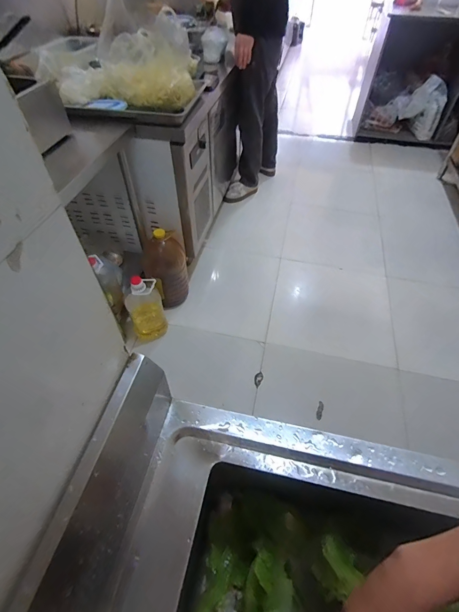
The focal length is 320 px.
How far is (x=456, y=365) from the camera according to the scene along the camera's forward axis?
5.237 feet

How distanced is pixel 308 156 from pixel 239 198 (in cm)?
72.9

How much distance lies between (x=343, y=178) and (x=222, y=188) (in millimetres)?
936

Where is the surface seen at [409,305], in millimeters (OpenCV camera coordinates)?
(968, -4, 1700)

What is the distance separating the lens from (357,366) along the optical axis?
1.346m

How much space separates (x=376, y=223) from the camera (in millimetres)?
2057

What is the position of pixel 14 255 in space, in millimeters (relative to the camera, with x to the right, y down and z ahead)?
(-147, -35, 216)

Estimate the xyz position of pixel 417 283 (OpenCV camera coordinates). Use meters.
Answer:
(1.016, -0.121, 1.709)

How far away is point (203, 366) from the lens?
1.385 metres

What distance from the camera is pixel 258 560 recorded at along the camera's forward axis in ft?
1.672

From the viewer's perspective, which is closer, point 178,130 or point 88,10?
point 178,130

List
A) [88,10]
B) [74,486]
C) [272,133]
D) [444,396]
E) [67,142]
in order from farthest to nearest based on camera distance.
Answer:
[272,133]
[88,10]
[444,396]
[67,142]
[74,486]

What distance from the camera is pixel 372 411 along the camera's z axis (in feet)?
4.118

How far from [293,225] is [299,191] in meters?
0.328

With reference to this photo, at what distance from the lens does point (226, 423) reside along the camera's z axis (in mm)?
494

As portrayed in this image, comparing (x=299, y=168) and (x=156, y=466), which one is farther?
(x=299, y=168)

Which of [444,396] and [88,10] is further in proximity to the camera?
[88,10]

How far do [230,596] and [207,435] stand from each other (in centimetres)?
27.1

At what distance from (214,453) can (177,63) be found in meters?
1.318

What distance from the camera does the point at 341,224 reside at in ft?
6.961

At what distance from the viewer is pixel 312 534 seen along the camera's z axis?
1.758ft

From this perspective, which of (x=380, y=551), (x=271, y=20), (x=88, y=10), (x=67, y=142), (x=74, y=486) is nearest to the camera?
(x=74, y=486)

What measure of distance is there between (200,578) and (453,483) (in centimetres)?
41.0
